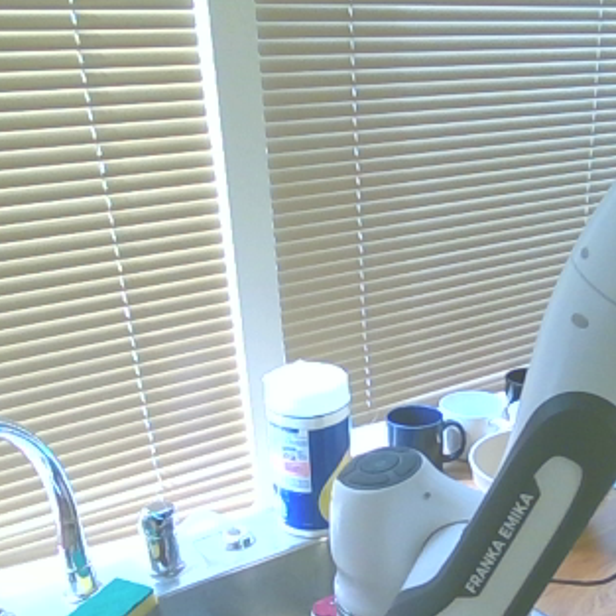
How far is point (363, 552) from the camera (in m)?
0.615
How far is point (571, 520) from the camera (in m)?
0.461
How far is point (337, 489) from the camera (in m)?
0.622
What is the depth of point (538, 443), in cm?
45.4
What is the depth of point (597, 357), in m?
0.448
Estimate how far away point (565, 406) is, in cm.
44.6
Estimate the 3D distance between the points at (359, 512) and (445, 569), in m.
0.114
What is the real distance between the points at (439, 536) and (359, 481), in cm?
7.6
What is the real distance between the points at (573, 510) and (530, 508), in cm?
2.5
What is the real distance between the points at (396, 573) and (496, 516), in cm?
16.6
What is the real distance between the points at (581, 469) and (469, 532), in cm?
8.3
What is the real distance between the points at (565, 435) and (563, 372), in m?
0.039
